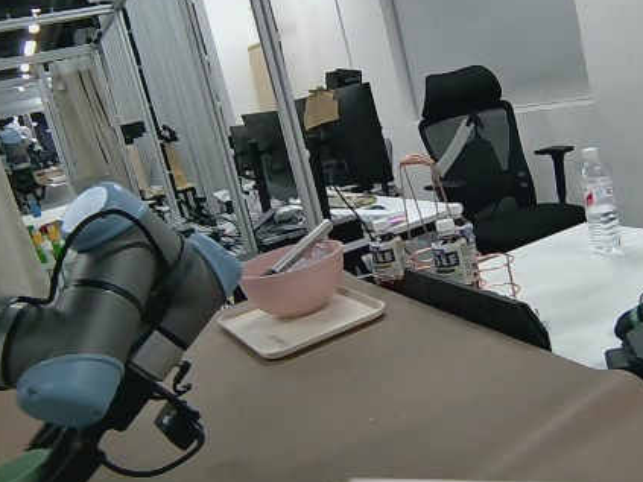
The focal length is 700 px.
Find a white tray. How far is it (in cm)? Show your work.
Pixel: (274, 336)
Opposite edges: (237, 337), (383, 308)
Span in pixels = sqrt((383 - 237)^2 + (337 - 308)^2) = 149 px
Physical span: about 25.8 cm
Distance = focal length * physical span / span in pixels = 700 * 25.8 / 149 = 121.2 cm
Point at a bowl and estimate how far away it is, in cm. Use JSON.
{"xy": [291, 294], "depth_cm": 118.1}
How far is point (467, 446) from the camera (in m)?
0.703
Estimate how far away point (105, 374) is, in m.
0.583
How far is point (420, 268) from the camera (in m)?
1.322
